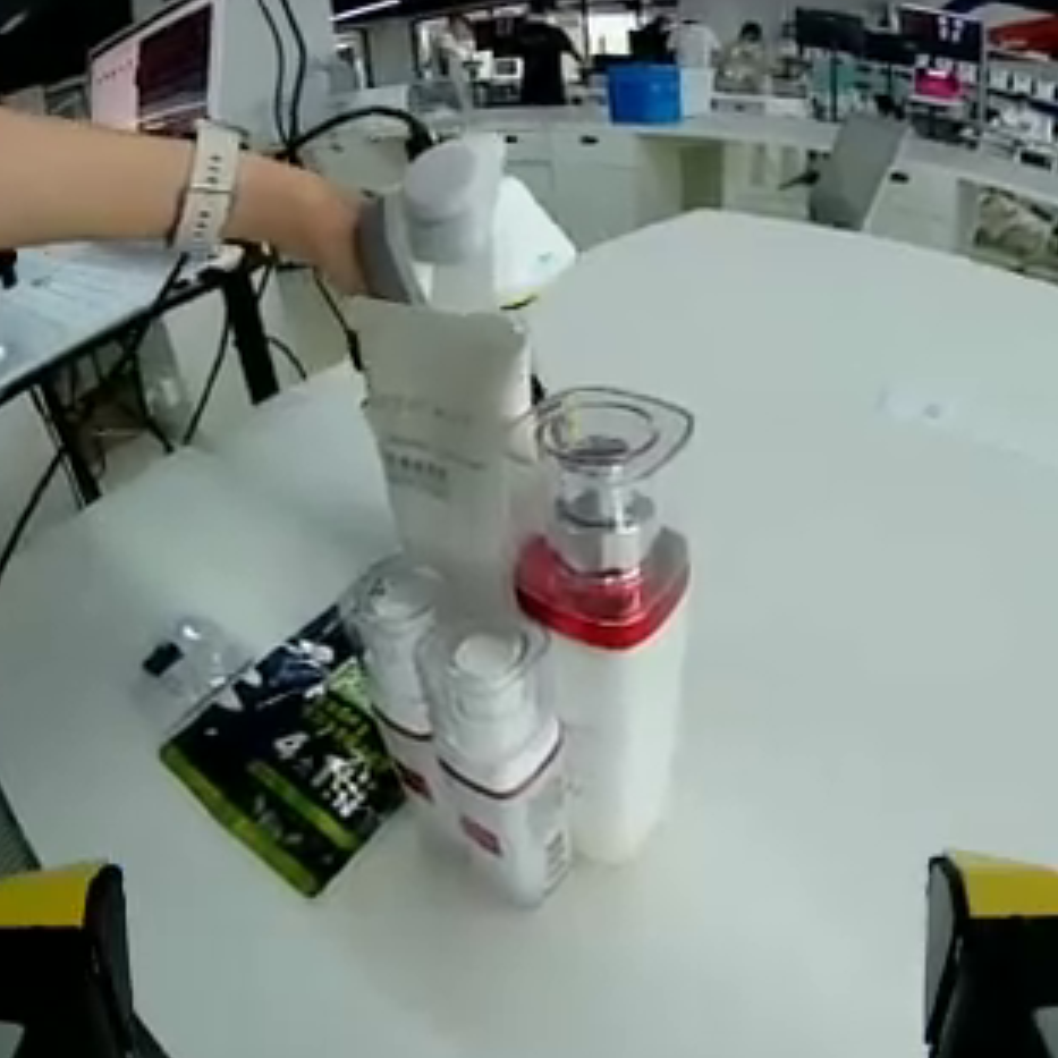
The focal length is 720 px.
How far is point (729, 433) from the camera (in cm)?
46.7
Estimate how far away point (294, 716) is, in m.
0.30
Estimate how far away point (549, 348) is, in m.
0.60
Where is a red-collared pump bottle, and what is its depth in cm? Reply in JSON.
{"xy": [607, 569], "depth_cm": 16.5}
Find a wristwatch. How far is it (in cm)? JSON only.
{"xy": [205, 209], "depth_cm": 25.6}
